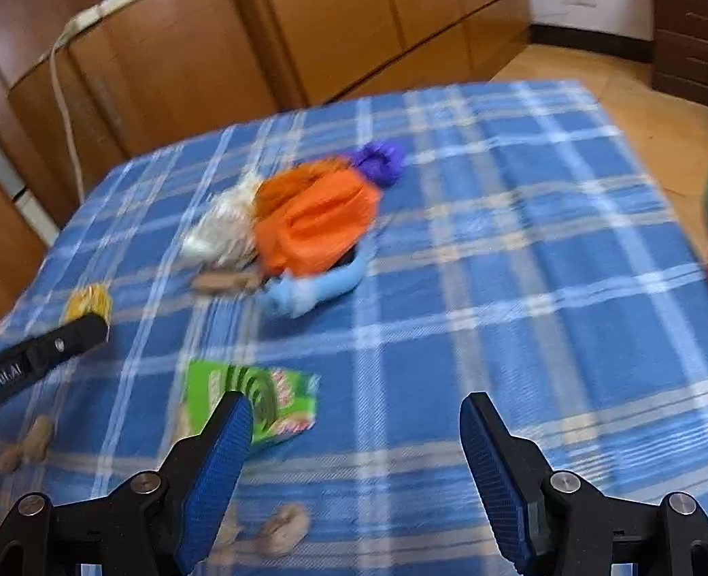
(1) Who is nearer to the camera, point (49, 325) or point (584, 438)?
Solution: point (584, 438)
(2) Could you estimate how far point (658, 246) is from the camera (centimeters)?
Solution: 18.9
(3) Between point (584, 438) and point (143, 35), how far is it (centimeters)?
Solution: 87.8
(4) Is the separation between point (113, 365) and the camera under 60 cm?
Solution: yes
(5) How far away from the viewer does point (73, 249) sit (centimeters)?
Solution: 36.2
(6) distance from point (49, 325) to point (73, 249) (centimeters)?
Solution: 10.7
